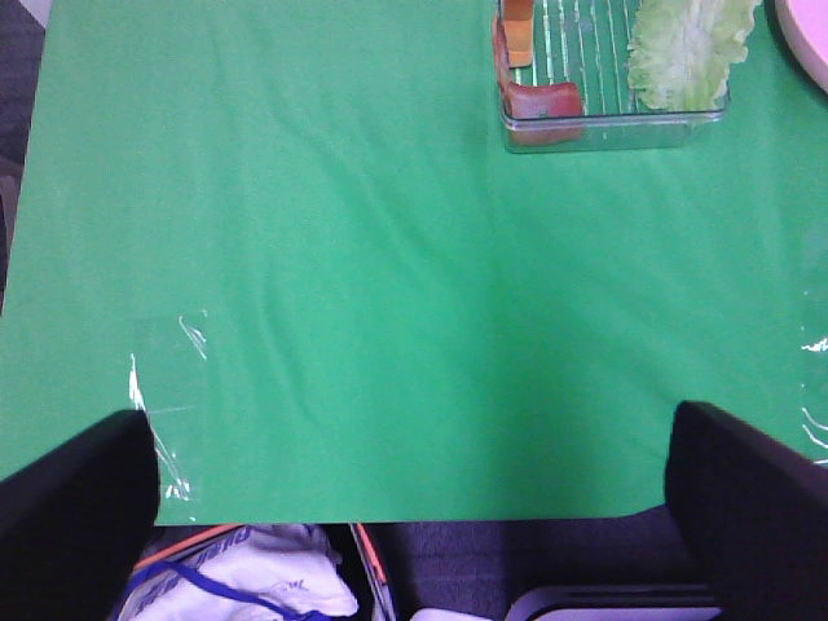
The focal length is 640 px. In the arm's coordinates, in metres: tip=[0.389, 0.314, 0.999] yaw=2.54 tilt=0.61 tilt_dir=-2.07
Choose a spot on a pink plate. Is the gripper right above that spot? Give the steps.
Pink plate: at (809, 25)
Spot straight below the gripper: (430, 443)
Gap right in the picture ≈ 0.240 m
Gap up in the picture ≈ 0.265 m
Picture right, in the arm's axes = (cos(yaw), sin(yaw)) = (cos(2.54), sin(2.54)) = (-0.824, 0.566)
Picture up, in the arm's axes = (-sin(yaw), cos(yaw)) = (-0.566, -0.824)
Move = gap right * picture right + gap up * picture up = 0.240 * (-0.824, 0.566) + 0.265 * (-0.566, -0.824) = (-0.348, -0.083) m
Target = tip + move = (0.389, 0.314) + (-0.348, -0.083) = (0.041, 0.231) m
Distance to move = sqrt((-0.348)^2 + (-0.083)^2) = 0.358 m
Lined up (within 0.02 m)? 0.358 >= 0.02, so no
